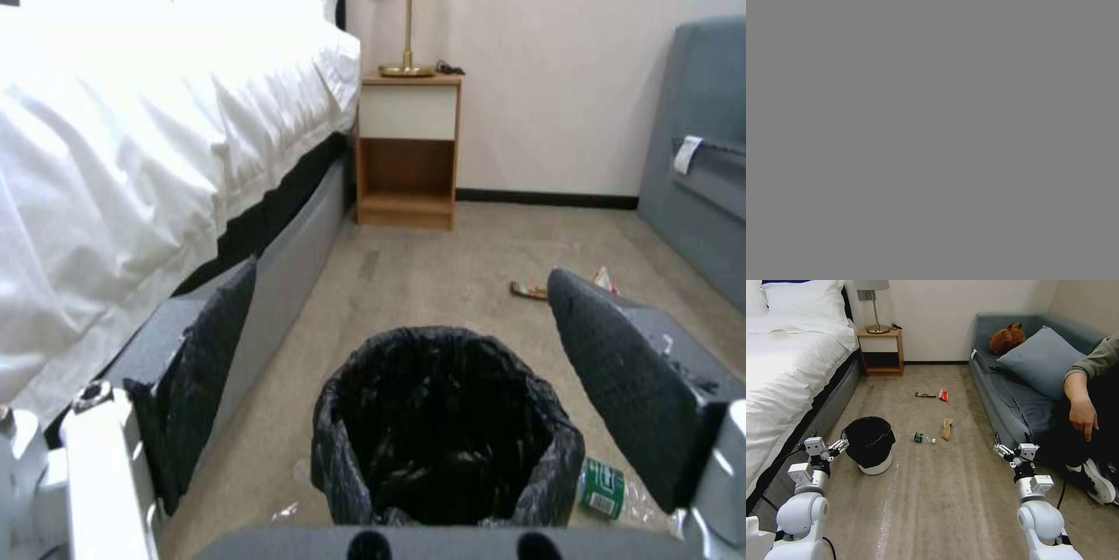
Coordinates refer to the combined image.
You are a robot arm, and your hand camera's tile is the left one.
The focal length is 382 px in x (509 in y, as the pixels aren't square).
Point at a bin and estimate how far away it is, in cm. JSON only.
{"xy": [447, 427], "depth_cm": 52.3}
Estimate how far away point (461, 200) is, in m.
1.824
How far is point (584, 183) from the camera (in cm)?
171.7
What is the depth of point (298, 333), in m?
1.017
